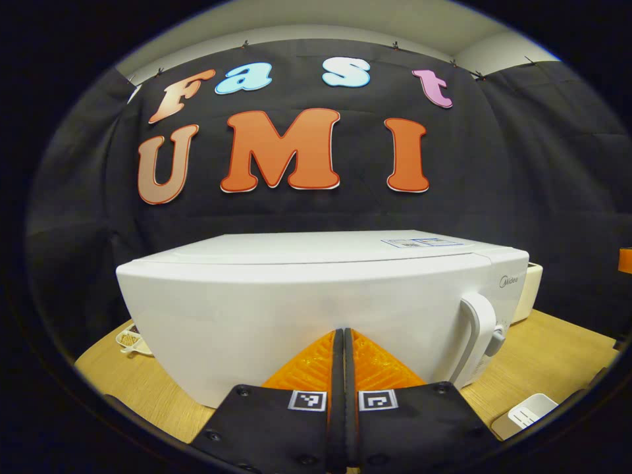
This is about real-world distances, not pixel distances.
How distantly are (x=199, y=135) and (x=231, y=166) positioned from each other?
209 mm

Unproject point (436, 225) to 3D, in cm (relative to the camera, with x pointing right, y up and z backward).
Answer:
(43.4, 4.9, -66.9)

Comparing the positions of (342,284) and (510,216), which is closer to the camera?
(342,284)

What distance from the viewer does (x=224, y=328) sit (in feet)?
0.438

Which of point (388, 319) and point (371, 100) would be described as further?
point (371, 100)

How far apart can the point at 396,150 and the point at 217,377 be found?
2.578ft

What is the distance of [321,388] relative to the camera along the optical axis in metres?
0.076

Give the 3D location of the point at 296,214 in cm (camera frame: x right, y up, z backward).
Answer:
(-6.1, 7.8, -64.9)

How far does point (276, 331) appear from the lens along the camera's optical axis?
0.135m

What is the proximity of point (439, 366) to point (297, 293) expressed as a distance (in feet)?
0.550

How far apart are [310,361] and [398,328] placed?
76 millimetres

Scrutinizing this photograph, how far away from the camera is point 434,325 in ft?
0.456

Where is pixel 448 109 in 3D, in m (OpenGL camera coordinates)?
(0.547, 0.633, -0.609)

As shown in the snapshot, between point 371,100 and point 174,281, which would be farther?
point 371,100

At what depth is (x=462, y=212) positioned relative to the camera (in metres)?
0.658

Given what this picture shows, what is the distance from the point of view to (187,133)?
575 millimetres

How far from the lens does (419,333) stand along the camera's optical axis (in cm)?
13.9

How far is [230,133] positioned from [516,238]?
1295 mm

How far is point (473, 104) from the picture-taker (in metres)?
0.576

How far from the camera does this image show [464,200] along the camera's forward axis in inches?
25.67

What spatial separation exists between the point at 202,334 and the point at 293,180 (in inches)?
22.62
